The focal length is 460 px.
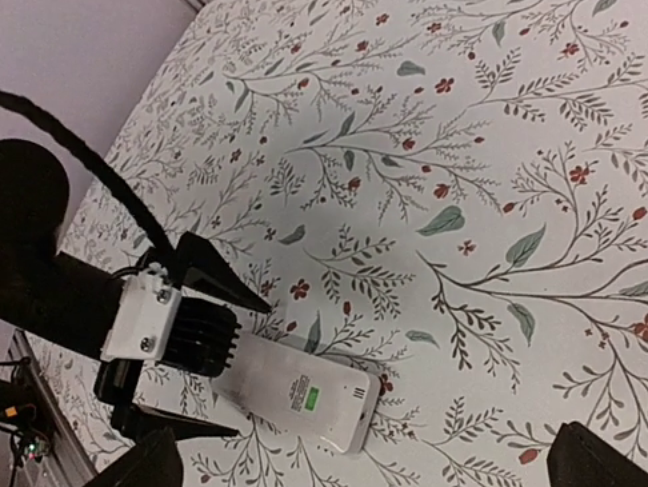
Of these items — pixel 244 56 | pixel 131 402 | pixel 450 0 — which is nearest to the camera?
pixel 131 402

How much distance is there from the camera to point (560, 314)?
0.229 metres

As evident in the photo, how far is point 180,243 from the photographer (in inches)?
11.13

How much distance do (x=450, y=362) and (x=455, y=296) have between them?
0.135 ft

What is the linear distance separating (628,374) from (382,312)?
0.161m

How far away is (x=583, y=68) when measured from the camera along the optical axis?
0.275 metres

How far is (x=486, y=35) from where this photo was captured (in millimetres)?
342

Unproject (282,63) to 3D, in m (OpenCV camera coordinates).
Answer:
(-0.052, -0.211, 0.508)

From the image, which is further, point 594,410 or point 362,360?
point 362,360

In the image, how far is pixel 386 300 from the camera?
301mm

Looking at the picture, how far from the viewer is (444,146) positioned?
323 millimetres

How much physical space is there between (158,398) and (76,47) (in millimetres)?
641

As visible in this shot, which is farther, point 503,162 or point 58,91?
point 58,91

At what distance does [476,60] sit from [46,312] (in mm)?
361

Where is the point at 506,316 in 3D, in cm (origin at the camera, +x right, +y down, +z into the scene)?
(10.5, 4.3, 24.8)

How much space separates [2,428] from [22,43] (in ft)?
2.017

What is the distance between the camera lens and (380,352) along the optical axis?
0.941 ft

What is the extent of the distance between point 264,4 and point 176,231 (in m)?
0.377

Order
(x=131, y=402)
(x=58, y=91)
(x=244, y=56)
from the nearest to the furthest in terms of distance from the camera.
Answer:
(x=131, y=402) < (x=244, y=56) < (x=58, y=91)

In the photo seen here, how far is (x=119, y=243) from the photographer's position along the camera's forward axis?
56.4 cm

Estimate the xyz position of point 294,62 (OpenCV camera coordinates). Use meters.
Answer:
(-0.037, -0.207, 0.494)

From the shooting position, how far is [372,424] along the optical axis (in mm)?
269
